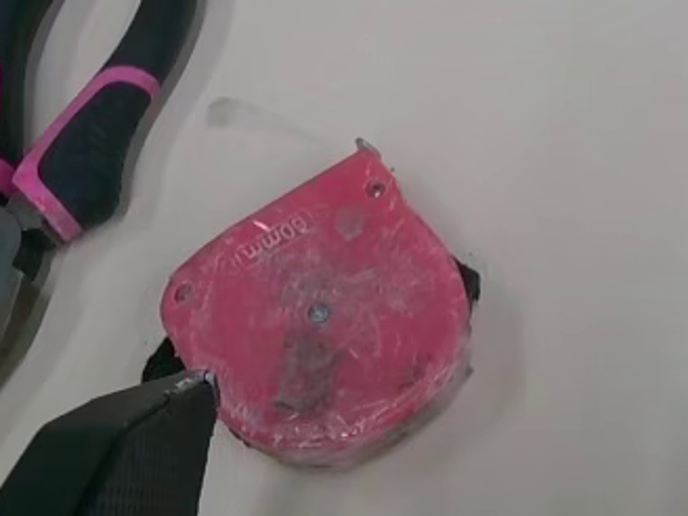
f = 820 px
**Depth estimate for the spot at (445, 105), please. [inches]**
8 inches

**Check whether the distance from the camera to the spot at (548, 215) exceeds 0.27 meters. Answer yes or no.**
no

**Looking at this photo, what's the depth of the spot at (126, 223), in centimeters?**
20 centimeters

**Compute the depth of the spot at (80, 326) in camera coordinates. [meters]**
0.19 meters

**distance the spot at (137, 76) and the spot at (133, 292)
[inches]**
2 inches

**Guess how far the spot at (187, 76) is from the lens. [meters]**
0.22 meters

